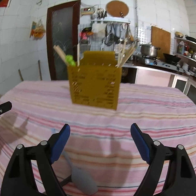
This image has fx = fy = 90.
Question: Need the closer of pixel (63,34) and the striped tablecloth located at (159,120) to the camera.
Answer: The striped tablecloth located at (159,120)

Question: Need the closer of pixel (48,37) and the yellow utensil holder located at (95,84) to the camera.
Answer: The yellow utensil holder located at (95,84)

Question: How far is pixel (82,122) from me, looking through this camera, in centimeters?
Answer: 22.9 centimeters

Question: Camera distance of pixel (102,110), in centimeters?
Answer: 27.5 centimeters

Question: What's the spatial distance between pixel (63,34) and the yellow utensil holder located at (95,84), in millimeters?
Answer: 1587 millimeters

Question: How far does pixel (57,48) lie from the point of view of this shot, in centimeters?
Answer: 21.3 centimeters

